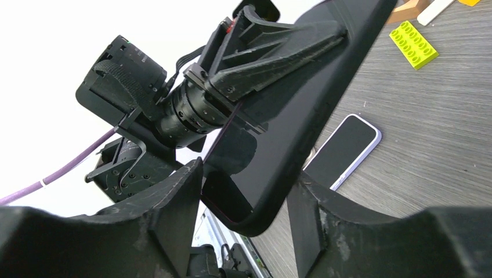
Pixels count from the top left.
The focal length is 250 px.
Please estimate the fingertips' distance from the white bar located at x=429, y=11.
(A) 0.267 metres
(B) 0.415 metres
B
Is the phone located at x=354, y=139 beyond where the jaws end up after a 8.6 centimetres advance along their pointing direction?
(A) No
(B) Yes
B
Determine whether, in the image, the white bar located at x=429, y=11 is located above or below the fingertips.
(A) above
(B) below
A
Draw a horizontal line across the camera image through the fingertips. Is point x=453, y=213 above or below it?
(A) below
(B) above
A
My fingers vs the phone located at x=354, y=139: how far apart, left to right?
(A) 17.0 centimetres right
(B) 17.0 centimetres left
A
